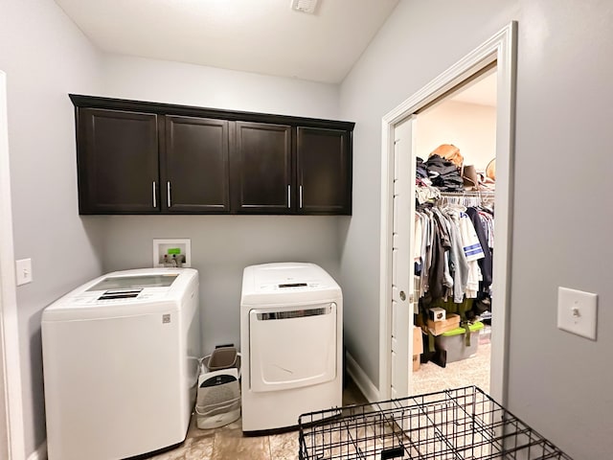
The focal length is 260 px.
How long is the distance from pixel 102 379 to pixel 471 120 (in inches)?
156

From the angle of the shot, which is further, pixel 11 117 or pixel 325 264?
pixel 325 264

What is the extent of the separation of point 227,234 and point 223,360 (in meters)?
1.11

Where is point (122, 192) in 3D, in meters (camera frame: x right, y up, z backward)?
(-1.34, 0.28, -1.87)

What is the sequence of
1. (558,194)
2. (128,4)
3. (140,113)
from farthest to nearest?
(140,113) > (128,4) > (558,194)

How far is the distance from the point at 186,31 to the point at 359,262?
84.1 inches

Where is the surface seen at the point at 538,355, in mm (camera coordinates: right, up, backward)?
(742, -399, -818)

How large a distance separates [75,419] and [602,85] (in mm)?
2591

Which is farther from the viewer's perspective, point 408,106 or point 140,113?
point 140,113

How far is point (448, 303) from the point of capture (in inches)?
100

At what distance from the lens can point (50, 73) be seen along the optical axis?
154 cm

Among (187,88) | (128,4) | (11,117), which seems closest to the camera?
(11,117)

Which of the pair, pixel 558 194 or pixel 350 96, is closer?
pixel 558 194

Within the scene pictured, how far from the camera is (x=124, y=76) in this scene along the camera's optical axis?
6.91 ft

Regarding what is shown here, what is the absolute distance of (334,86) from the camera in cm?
254

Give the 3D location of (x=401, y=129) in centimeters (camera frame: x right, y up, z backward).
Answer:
(60, 63, -161)

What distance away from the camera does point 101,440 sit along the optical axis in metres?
1.44

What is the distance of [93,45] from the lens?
196 cm

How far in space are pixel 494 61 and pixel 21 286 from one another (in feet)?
7.94

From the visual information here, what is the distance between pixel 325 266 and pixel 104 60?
2.58 m

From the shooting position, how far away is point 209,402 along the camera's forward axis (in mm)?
1786

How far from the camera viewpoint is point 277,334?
1.65 m

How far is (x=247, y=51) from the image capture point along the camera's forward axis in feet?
6.63
